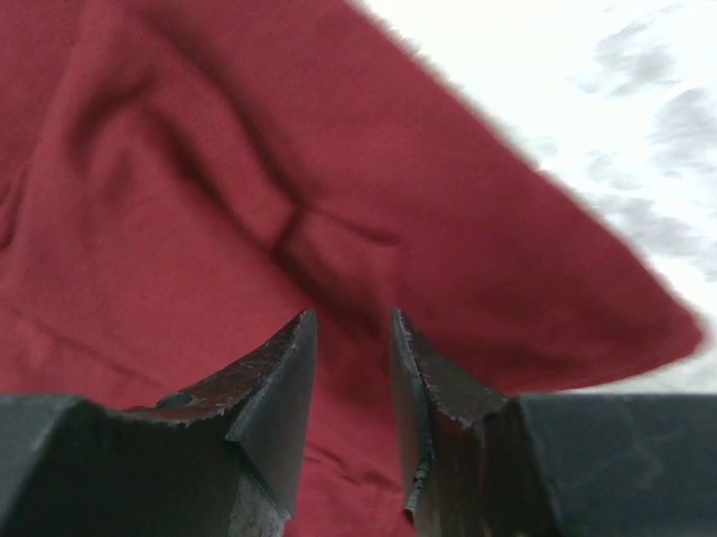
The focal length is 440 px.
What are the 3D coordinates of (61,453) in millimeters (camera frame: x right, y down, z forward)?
(-25, 15, 35)

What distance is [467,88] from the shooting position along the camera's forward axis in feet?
0.525

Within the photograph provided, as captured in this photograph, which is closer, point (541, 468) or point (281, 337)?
point (541, 468)

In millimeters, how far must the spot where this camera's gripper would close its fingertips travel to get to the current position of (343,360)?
46

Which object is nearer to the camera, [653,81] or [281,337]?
[281,337]

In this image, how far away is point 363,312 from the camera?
182mm

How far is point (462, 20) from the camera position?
5.99 inches

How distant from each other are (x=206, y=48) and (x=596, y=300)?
16.6cm

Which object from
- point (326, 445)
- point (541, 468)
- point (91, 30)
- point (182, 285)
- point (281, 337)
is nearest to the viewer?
point (541, 468)

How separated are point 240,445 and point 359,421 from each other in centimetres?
13.7

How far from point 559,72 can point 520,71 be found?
0.014 meters

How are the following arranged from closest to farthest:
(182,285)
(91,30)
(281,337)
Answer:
(281,337) → (91,30) → (182,285)

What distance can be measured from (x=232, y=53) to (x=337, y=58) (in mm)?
36

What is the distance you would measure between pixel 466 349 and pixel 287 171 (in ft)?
0.333

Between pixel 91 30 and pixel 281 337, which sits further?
pixel 91 30

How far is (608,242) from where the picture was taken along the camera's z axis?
16.2 centimetres

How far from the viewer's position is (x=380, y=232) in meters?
0.172

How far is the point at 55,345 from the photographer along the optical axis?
184mm

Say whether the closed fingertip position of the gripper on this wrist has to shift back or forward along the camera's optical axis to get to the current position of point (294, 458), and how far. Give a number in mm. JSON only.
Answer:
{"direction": "back", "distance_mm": 32}

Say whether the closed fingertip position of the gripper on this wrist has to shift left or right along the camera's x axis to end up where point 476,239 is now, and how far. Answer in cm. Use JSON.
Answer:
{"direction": "right", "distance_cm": 4.7}

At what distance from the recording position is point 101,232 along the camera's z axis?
166 mm

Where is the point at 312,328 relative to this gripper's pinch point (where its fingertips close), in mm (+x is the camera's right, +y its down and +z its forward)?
(-14, 3, 3)

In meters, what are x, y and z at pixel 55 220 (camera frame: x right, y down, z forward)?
(-0.117, -0.017, 0.164)

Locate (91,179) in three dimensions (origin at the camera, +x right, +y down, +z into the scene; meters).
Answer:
(-0.101, -0.032, 0.160)

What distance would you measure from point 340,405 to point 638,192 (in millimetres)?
153

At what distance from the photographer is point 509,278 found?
172mm

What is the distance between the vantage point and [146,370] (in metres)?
0.190
